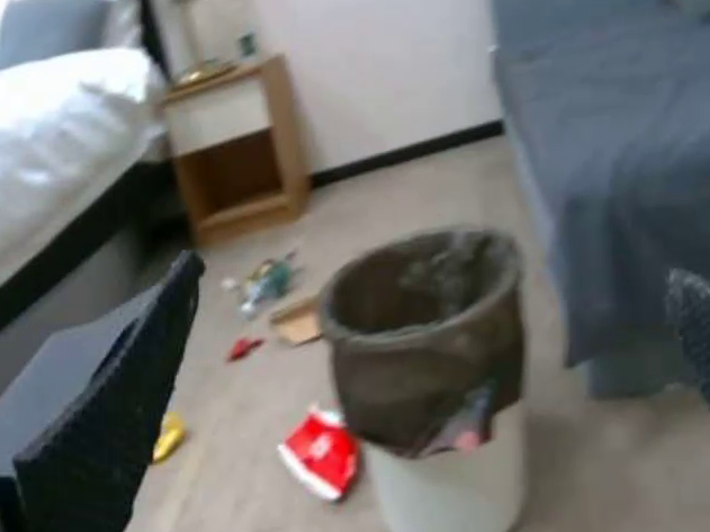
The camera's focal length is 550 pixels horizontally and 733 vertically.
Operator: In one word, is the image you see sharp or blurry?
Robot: Blurry
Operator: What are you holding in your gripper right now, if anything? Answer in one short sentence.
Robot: I am not holding anything in my gripper.
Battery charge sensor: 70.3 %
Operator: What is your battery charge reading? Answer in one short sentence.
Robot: My battery charge is 70.3 %.
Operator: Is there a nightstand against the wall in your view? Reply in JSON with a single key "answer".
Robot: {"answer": "yes"}
Operator: From the camera, how far is the spot at <349, 152>?
Robot: 222.6 cm
Operator: When you look at this photo, can you tell me which of the two, the spot at <89, 280> or the spot at <428, 340>, is positioned farther away from the camera that took it?
Robot: The spot at <89, 280>
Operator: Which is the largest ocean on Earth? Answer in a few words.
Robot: The Pacific Ocean
